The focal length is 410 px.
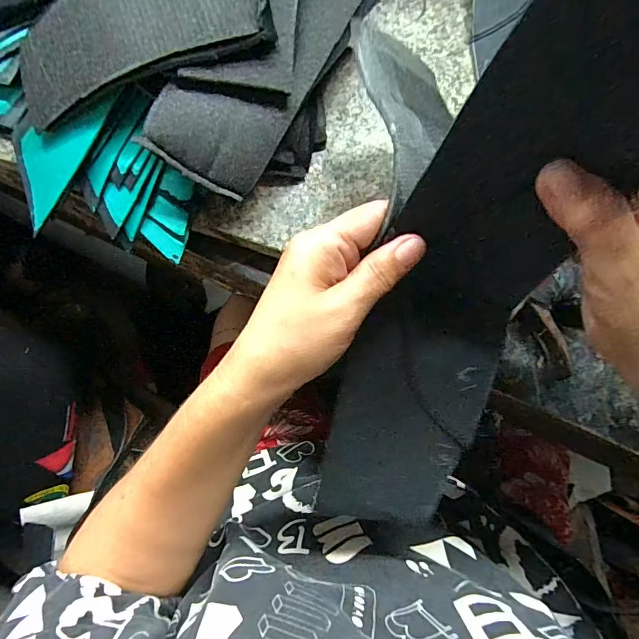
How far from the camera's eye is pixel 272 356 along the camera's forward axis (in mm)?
203

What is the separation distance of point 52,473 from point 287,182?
0.424m

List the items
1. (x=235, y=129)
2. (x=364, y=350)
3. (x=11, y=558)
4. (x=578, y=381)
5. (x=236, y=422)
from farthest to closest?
(x=11, y=558) > (x=578, y=381) > (x=235, y=129) > (x=364, y=350) > (x=236, y=422)

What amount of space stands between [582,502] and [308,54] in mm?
1077

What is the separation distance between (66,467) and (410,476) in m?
0.419

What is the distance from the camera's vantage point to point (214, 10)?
264 mm

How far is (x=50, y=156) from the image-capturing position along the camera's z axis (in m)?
0.288

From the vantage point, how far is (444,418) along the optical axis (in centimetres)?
24.8

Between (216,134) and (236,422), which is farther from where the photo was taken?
(216,134)

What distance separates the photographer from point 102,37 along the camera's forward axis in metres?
0.264

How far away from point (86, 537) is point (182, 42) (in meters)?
0.324

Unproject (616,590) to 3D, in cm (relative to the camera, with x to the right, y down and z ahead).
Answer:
(58.7, 55.3, 87.8)

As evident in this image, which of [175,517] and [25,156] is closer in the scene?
[175,517]

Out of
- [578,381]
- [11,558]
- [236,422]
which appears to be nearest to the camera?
[236,422]

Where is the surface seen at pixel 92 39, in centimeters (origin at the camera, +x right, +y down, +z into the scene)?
(-15.2, -18.3, 26.5)

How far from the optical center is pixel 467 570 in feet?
0.924

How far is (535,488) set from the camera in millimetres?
502

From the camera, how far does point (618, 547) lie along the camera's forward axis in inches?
36.52

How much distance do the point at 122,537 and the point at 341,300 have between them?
196mm

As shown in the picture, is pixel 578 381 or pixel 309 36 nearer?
pixel 309 36

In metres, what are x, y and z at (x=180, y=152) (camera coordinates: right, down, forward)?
(-0.095, -0.110, 0.270)

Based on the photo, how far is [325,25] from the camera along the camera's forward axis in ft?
0.985

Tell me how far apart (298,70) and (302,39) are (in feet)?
0.075
